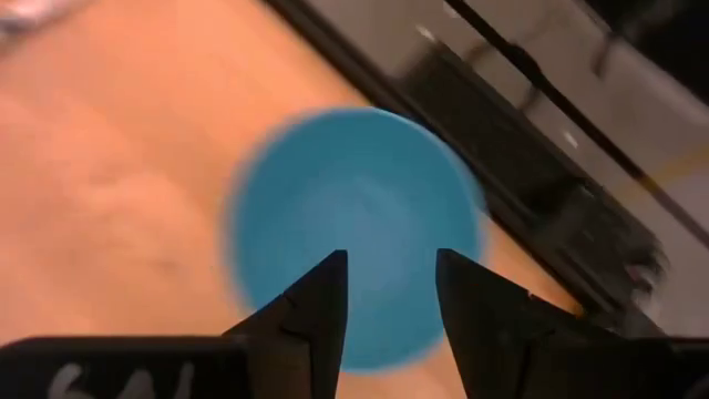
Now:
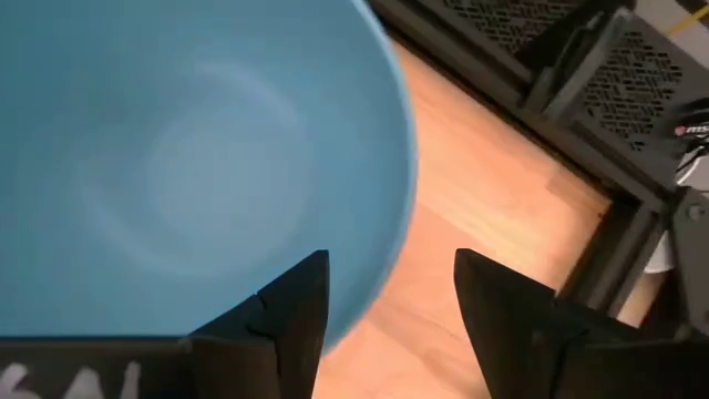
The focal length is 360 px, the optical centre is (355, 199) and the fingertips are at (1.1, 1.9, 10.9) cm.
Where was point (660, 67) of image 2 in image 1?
[616, 225]
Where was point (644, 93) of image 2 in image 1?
[606, 241]
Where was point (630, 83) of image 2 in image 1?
[598, 233]
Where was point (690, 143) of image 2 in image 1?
[637, 282]
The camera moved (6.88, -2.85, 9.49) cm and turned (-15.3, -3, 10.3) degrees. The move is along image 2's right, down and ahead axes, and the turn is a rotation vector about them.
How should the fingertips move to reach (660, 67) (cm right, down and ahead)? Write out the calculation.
Same point in image 1: (616, 225)
Lens distortion: small, but the point shifts too little to triangulate reliably
Estimated depth ~ 19.6 cm
Right of the camera ~ 16.8 cm
Down from the camera ~ -7.3 cm
From the fingertips = (right, down, depth) - fingertips = (16.8, -7.3, 19.6) - (1.1, 1.9, 10.9) = (15.7, -9.2, 8.7) cm
Between the fingers? no
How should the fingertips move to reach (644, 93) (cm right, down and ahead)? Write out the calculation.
Same point in image 1: (606, 241)
Lens distortion: small
With the camera's turn undone = (606, 241) rotated by (15.3, 3, -10.3) degrees = (636, 94)
Shift in x = 636 - 644 = -8 px, too small to triangulate
Estimated depth ~ 19.4 cm
Right of the camera ~ 15.7 cm
Down from the camera ~ -5.8 cm
From the fingertips = (right, down, depth) - fingertips = (15.7, -5.8, 19.4) - (1.1, 1.9, 10.9) = (14.6, -7.7, 8.5) cm
Between the fingers? no
